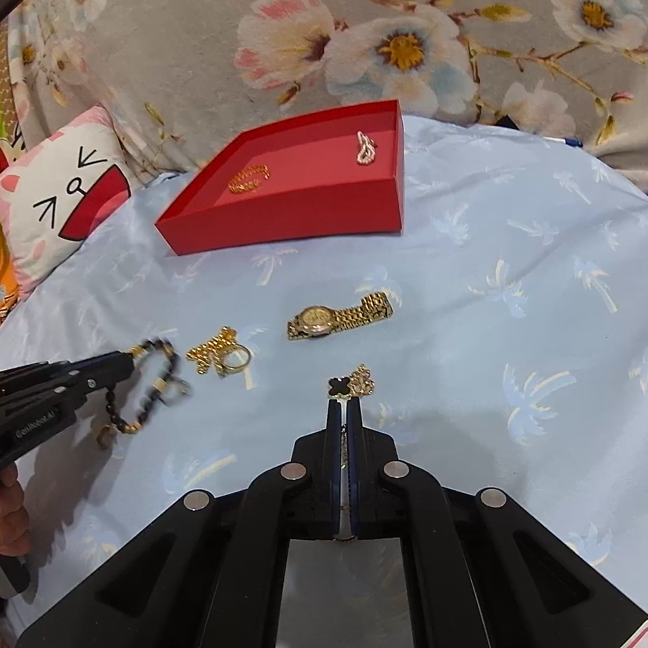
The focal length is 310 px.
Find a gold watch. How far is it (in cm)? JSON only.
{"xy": [338, 317], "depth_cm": 18.9}
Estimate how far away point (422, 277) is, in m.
0.208
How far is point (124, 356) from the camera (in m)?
0.172
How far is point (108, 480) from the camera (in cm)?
13.6
